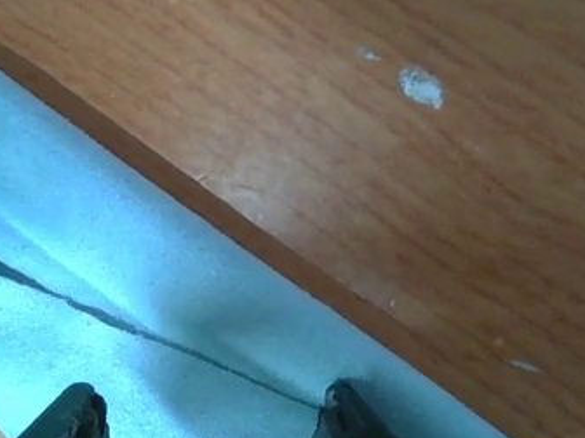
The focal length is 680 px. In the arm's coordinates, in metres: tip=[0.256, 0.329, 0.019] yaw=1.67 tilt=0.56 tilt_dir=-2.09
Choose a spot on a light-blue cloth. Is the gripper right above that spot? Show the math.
Light-blue cloth: at (35, 268)
Where the gripper would land: (232, 387)
Error right in the picture ≈ -0.037 m
Error up in the picture ≈ 0.015 m
Picture right, in the arm's axes = (cos(yaw), sin(yaw)) = (cos(1.67), sin(1.67)) = (-0.099, 0.995)
Picture up, in the arm's axes = (-sin(yaw), cos(yaw)) = (-0.995, -0.099)
Move = error right * picture right + error up * picture up = -0.037 * (-0.099, 0.995) + 0.015 * (-0.995, -0.099) = (-0.011, -0.038) m
New position = tip + move = (0.256, 0.329) + (-0.011, -0.038) = (0.245, 0.291) m
Length of the move = sqrt((-0.011)^2 + (-0.038)^2) = 0.040 m
Lined up (within 0.02 m)? 0.040 >= 0.02, so no
